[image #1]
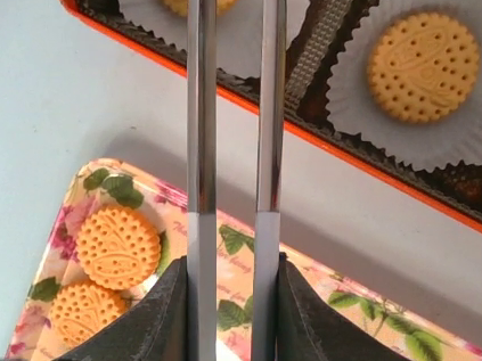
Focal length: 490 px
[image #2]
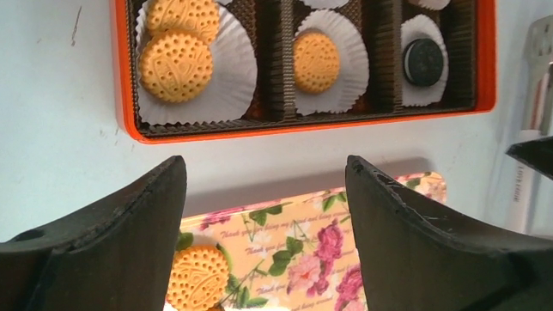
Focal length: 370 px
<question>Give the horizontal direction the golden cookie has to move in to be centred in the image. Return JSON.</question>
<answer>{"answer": "right"}</answer>
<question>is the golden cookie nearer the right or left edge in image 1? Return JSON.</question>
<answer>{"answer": "right"}</answer>
